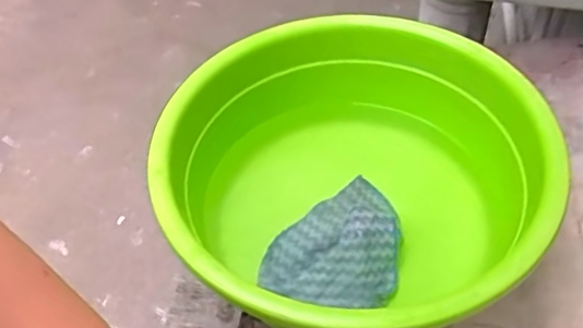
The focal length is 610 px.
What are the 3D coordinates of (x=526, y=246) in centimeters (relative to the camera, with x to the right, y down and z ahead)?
(20.0, 7.0, 53.2)

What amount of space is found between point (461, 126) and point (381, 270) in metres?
0.22

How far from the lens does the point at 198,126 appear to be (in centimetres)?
75.6

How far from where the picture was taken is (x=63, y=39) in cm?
187.9

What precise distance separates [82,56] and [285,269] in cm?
137.0

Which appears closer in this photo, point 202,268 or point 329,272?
point 202,268

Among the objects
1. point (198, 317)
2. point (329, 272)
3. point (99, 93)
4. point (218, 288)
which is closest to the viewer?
point (218, 288)

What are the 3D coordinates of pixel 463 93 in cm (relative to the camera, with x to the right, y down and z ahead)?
(21.1, -8.8, 75.5)

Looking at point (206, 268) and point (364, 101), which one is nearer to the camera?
point (206, 268)

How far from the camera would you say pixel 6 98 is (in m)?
1.77

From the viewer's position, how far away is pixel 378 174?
2.817ft

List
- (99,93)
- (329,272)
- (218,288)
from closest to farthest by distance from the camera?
(218,288) < (329,272) < (99,93)

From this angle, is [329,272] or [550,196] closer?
[550,196]

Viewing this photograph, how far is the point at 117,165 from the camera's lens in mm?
1545

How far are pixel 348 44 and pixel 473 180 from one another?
0.782ft

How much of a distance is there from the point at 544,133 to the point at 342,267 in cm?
25.3

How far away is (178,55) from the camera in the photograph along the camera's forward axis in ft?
5.81

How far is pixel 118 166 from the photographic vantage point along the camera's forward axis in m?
1.54

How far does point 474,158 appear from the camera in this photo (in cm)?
78.7

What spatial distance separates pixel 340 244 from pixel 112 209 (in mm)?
926

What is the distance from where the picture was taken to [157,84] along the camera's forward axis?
169.7 cm

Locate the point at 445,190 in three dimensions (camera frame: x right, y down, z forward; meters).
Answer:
(0.205, 0.034, 0.822)

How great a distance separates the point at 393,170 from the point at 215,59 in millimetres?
288
